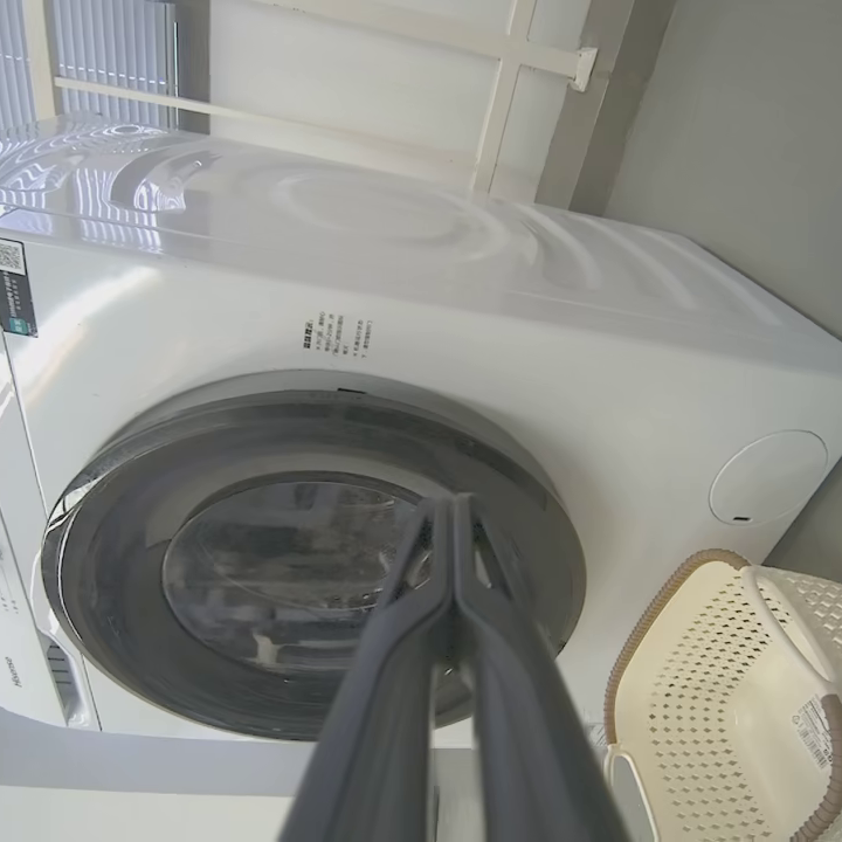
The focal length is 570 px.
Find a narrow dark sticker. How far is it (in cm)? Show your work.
Location: (11, 287)
Edge pixels: (2, 237), (18, 334)
Span in pixels = √((18 − 2)² + (334 − 237)²) = 98 px
Real span ≈ 6.1 cm
Depth = focal length × real span / span in pixels = 570 × 6.1 / 98 = 35.5 cm
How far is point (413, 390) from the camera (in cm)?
39.2
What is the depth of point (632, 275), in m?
0.489
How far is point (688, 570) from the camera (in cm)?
50.0
